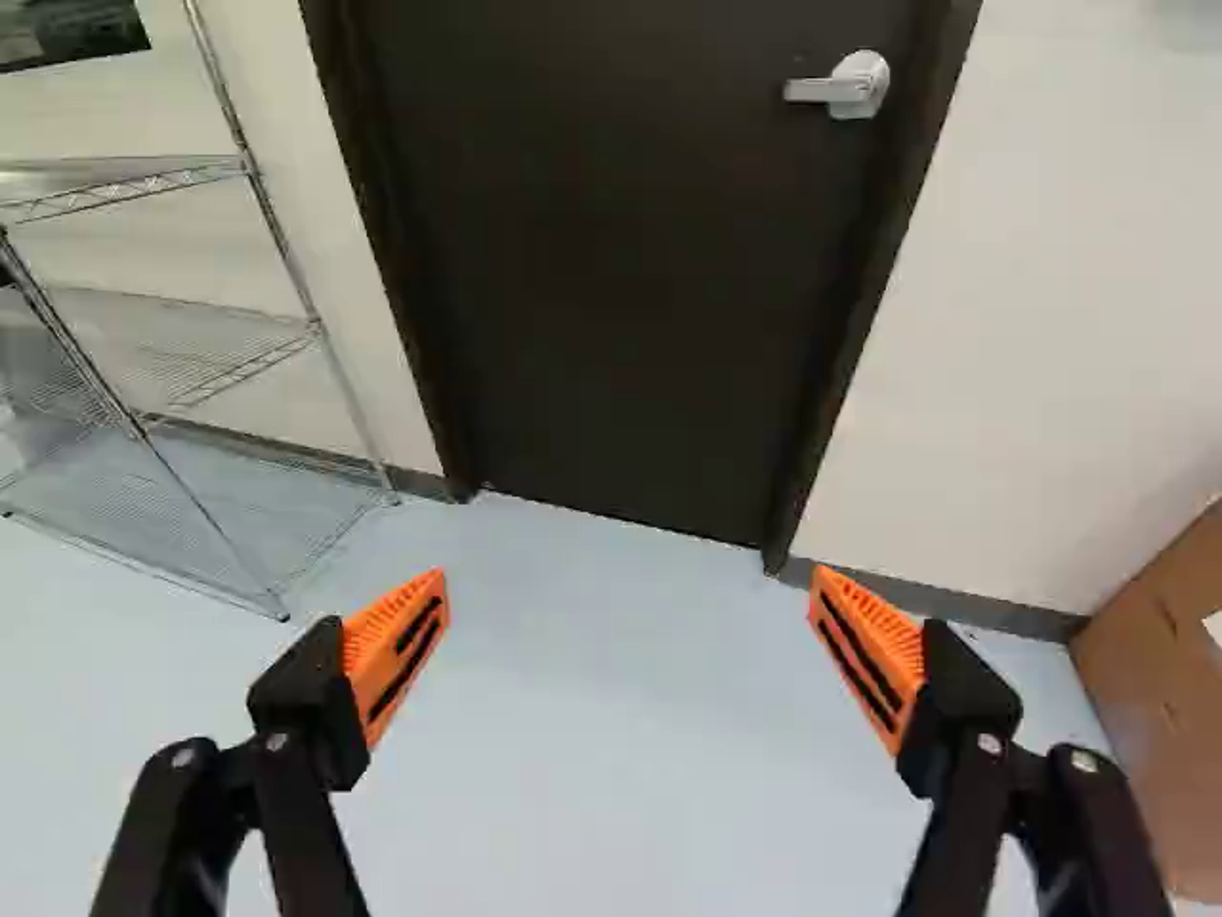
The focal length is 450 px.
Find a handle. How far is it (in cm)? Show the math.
Pixel: (833, 86)
Opposite edges: (785, 85), (888, 85)
Span in the image = 888 − 785 = 103 px
Physical span ≈ 14.2 cm
Depth = focal length × physical span / span in the image = 450 × 14.2 / 103 = 62.0 cm
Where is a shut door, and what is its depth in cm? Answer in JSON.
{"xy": [592, 287], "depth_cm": 95.4}
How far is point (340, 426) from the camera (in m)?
1.348
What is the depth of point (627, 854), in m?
0.747
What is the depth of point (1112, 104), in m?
0.539
